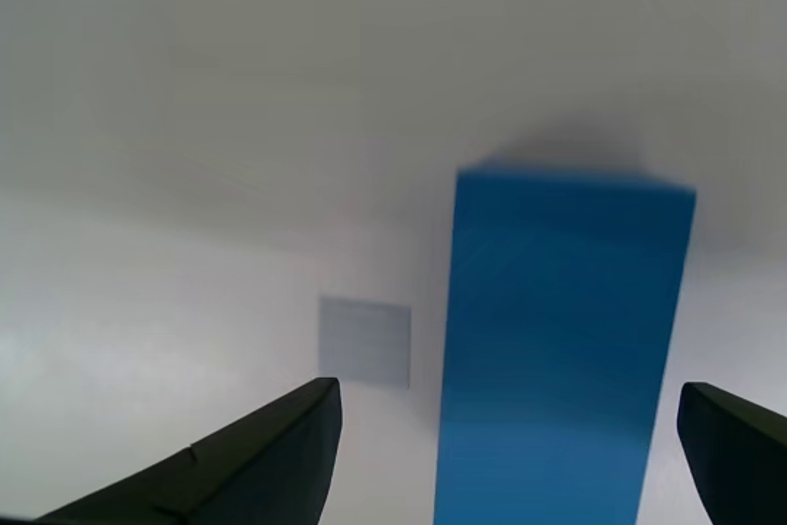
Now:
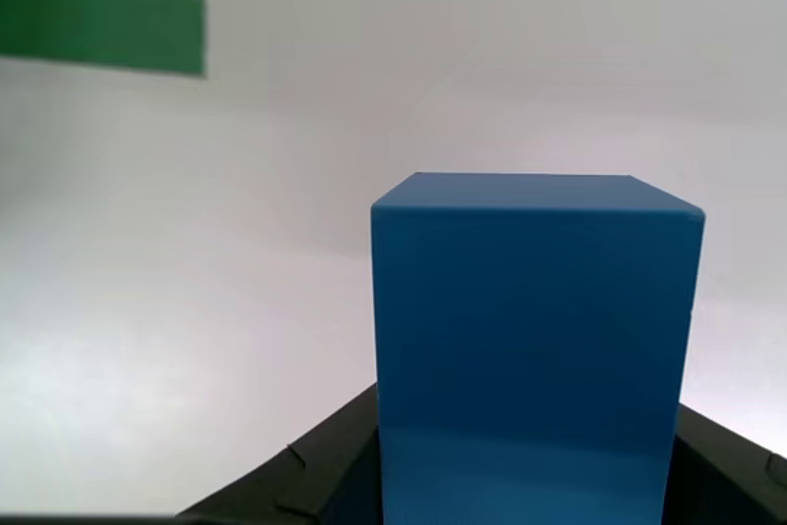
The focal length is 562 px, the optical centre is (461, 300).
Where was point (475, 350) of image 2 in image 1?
moved
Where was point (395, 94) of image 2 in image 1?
out of view
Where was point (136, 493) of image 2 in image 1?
[44, 428]
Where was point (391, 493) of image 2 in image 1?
on the gripper
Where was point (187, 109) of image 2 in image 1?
out of view
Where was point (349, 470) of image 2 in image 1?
on the gripper
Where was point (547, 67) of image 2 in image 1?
out of view
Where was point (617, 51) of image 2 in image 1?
out of view
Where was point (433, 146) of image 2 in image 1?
out of view
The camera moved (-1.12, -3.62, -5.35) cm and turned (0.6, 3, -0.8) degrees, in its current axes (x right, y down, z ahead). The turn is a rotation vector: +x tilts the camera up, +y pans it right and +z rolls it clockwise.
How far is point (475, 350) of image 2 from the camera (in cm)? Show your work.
In image 1: it moved, so can't triangulate
Estimated depth: about 7.4 cm
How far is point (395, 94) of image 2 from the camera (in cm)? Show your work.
In image 1: out of view, so can't triangulate
Estimated depth: about 17.0 cm
